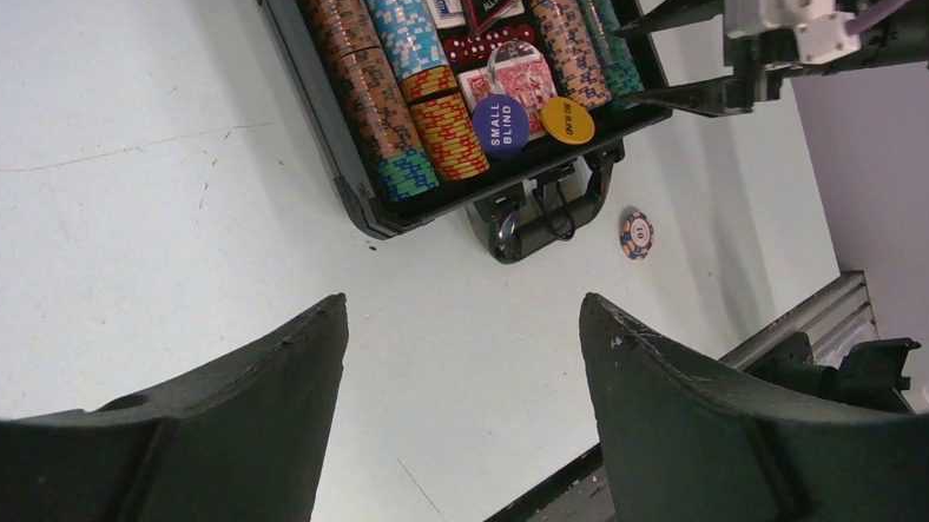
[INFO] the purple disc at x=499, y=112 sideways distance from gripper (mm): right by 26
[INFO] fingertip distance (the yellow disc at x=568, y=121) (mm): 295
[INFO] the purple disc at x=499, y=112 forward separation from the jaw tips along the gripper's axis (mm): 233
